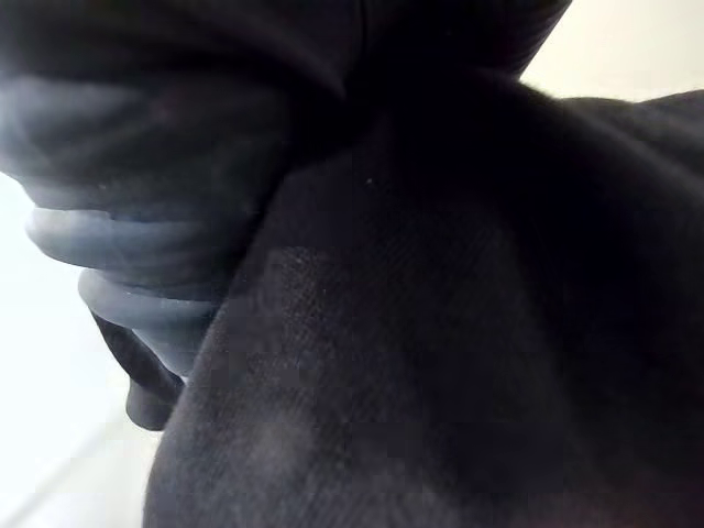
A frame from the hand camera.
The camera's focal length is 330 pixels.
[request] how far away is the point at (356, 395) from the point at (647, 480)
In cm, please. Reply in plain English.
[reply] Looks like 3.7 centimetres.
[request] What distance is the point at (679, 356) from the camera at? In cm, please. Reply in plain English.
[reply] The camera is 4.3 centimetres from the point at (679, 356).
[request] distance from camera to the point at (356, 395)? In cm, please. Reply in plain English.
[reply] The camera is 4.1 centimetres from the point at (356, 395).
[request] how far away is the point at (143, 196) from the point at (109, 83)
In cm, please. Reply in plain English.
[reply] About 1.6 centimetres apart.
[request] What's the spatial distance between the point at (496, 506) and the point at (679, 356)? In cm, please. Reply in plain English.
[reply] That's roughly 3.2 centimetres.
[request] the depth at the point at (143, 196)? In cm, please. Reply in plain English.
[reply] The camera is 4.8 centimetres from the point at (143, 196).
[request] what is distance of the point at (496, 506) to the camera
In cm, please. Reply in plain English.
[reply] Looks like 3.4 centimetres.
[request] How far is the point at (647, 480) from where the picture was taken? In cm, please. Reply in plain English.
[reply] Depth: 4.0 centimetres.
